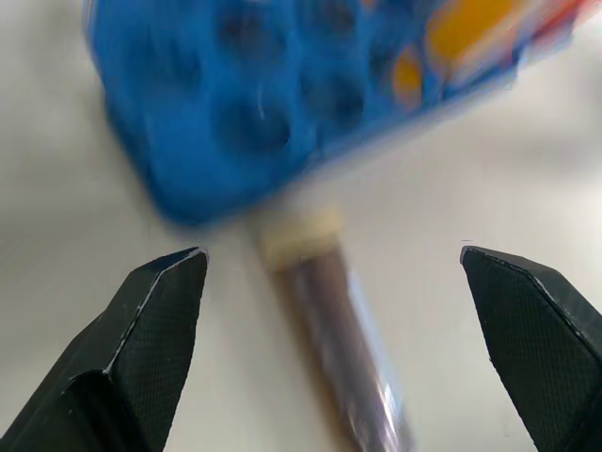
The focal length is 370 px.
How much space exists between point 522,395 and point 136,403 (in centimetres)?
7.4

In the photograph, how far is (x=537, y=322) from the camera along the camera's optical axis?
0.231ft

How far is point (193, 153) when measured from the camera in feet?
0.405

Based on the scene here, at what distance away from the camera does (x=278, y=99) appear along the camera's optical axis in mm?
138

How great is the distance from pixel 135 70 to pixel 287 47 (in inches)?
2.24

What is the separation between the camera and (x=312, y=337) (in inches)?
5.99

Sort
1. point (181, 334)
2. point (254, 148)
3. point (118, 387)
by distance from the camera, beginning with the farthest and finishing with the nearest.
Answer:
1. point (254, 148)
2. point (181, 334)
3. point (118, 387)

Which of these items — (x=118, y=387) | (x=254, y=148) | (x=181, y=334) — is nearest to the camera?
(x=118, y=387)

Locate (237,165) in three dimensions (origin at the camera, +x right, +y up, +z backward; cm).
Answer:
(-2.2, 2.1, -12.7)

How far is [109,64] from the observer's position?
0.121 m

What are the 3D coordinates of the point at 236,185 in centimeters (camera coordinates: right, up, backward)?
(-2.3, 1.4, -12.9)

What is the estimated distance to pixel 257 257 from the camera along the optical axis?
0.512ft

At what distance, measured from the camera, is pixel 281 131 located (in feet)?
0.447

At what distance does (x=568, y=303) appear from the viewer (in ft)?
0.217

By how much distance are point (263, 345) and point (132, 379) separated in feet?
0.289

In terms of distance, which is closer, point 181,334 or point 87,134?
point 181,334

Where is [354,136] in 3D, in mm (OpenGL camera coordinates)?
(21, 36, -147)

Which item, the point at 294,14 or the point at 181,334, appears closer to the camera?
the point at 181,334

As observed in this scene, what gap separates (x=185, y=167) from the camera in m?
0.123

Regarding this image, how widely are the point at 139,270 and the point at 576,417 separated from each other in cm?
8.3

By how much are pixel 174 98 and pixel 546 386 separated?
0.129m

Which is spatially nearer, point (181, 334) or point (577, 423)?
point (577, 423)

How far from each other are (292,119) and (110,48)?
0.065 m
